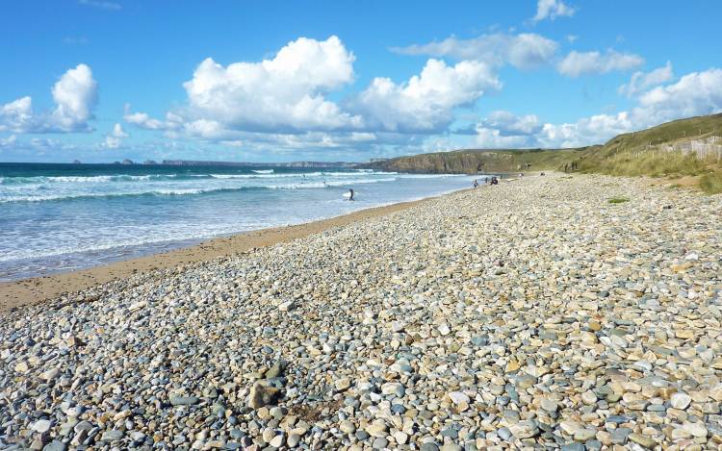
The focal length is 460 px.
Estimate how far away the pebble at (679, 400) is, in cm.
451.6
